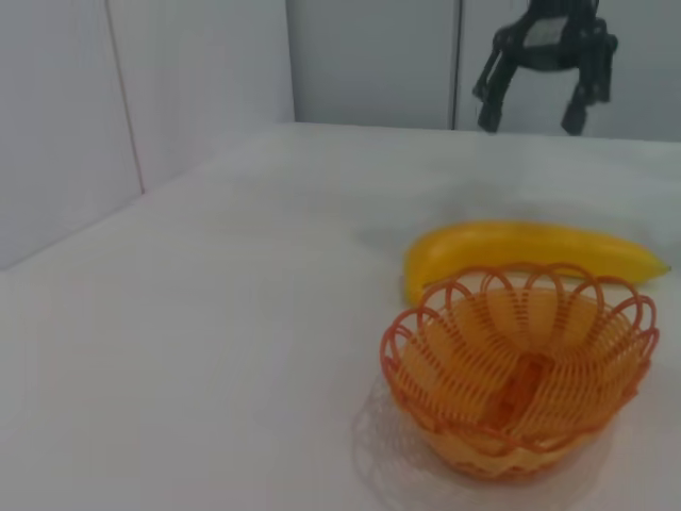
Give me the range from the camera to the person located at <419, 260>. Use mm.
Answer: I can't find the person in this picture.
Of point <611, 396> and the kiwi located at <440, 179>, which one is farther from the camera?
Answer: There isn't a kiwi in this view.
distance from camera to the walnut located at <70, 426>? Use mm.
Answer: I can't spot any walnut.
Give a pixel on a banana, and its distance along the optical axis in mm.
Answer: <527, 250>, 486 millimetres
